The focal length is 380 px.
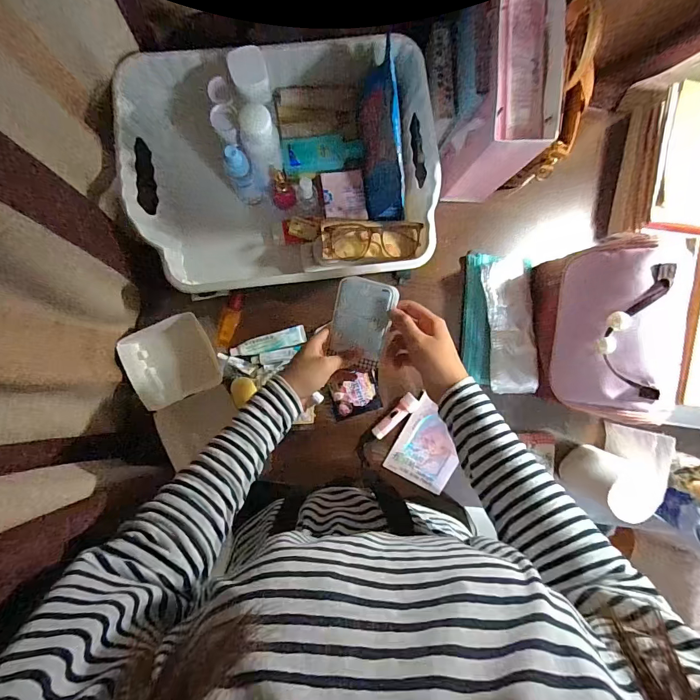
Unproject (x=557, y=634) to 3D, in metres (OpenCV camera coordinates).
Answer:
(0.110, 0.151, 0.204)

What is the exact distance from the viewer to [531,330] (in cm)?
60.1

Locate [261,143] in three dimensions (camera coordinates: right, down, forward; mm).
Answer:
(-102, -238, 441)

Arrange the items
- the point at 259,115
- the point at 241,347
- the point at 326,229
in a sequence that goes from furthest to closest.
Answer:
the point at 241,347, the point at 326,229, the point at 259,115

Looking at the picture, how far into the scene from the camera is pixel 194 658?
177 mm

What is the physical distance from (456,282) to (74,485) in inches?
22.88

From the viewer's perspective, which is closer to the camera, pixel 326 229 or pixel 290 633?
pixel 290 633

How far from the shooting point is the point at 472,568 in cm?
24.9

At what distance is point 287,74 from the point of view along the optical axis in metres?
0.505

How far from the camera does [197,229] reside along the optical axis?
57.0 cm

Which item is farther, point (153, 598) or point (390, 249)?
point (390, 249)

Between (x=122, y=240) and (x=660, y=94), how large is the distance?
2.690 ft

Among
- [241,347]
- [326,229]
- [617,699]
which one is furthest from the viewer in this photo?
[241,347]

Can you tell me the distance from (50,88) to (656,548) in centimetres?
161.9

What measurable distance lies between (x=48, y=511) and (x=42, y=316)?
19.9 cm

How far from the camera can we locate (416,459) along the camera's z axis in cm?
64.7

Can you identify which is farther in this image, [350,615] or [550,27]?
[550,27]

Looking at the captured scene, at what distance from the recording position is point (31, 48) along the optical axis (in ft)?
1.200

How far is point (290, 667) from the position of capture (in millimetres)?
175

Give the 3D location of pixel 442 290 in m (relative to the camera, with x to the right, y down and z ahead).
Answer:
(0.154, -0.100, 0.642)

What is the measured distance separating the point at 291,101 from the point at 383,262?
0.254 metres

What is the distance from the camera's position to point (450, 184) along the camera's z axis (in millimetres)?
580

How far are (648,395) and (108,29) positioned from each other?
758mm
